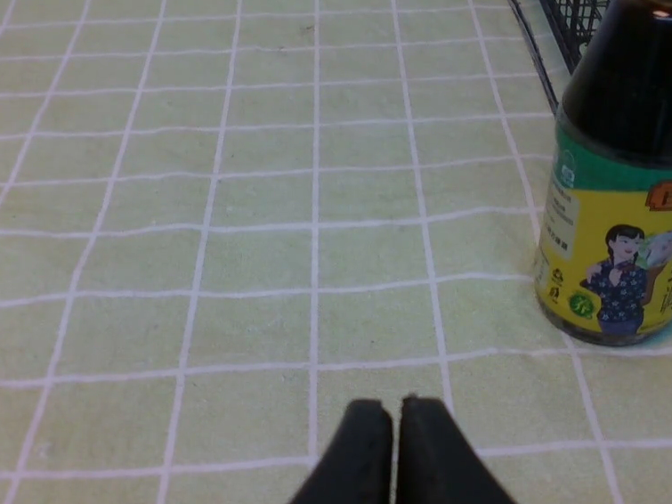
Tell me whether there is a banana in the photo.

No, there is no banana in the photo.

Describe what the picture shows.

A container with a dark top and a green and yellow label showing a dark-haired woman stands at the right of a pale, grid-lined surface, with dark gripper tips at the bottom edge and a black mesh object in the top right corner.

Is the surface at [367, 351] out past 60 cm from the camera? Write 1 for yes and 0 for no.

0

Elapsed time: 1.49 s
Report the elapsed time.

The elapsed time is 1.49 s.

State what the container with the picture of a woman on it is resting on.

The container is on a pale surface with a grid of light lines.

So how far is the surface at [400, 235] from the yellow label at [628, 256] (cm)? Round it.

11 cm

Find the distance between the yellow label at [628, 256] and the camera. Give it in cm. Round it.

26 cm

